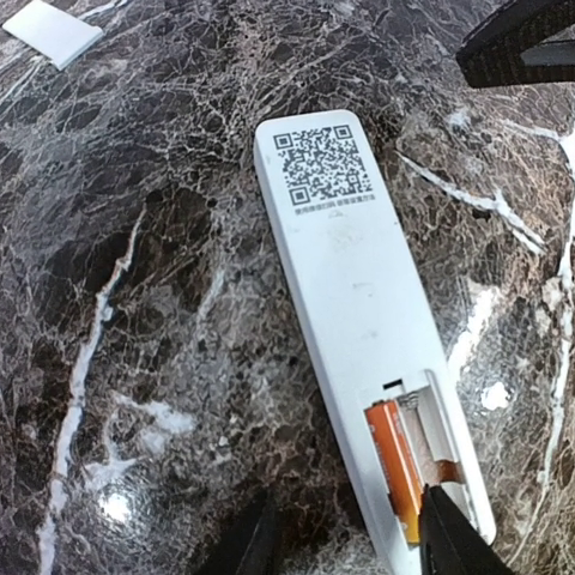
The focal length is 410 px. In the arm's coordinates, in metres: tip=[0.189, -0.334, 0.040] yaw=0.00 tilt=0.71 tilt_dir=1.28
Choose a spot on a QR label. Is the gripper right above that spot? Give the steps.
QR label: pixel (322, 167)
Where the gripper would land: (328, 484)
Error right in the image ≈ -0.005 m
Error up in the image ≈ 0.096 m
Image right, in the arm's axes = (cos(yaw), sin(yaw)) = (cos(0.00), sin(0.00)) = (1.000, 0.000)
Image up, in the arm's axes = (-sin(yaw), cos(yaw)) = (0.000, 1.000)
Move = error right × image right + error up × image up = -0.005 × (1.000, 0.000) + 0.096 × (0.000, 1.000) = (-0.005, 0.096) m
Target = tip + move = (0.189, -0.334) + (-0.005, 0.096) = (0.184, -0.238) m
Length of the move = √((-0.005)² + 0.096²) = 0.096 m
Lined up (within 0.02 m)? 0.096 ≥ 0.02, so no
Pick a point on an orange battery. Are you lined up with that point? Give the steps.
Orange battery: pixel (383, 419)
Where the gripper would land: (328, 484)
Error right in the image ≈ 0.011 m
Error up in the image ≈ 0.022 m
Image right, in the arm's axes = (cos(yaw), sin(yaw)) = (cos(0.00), sin(0.00)) = (1.000, 0.000)
Image up, in the arm's axes = (-sin(yaw), cos(yaw)) = (0.000, 1.000)
Move = error right × image right + error up × image up = 0.011 × (1.000, 0.000) + 0.022 × (0.000, 1.000) = (0.011, 0.022) m
Target = tip + move = (0.189, -0.334) + (0.011, 0.022) = (0.200, -0.312) m
Length of the move = √(0.011² + 0.022²) = 0.025 m
Lined up (within 0.02 m)? 0.025 ≥ 0.02, so no
